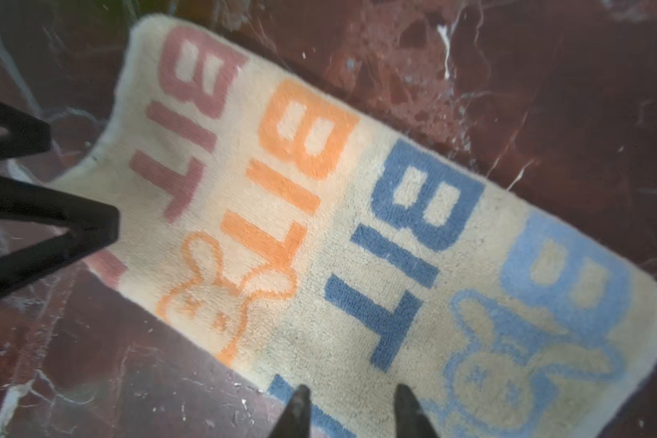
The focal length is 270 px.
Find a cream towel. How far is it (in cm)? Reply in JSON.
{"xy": [336, 259], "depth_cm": 12.6}
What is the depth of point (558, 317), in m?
0.104
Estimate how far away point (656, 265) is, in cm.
12.2
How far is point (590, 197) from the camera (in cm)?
12.7
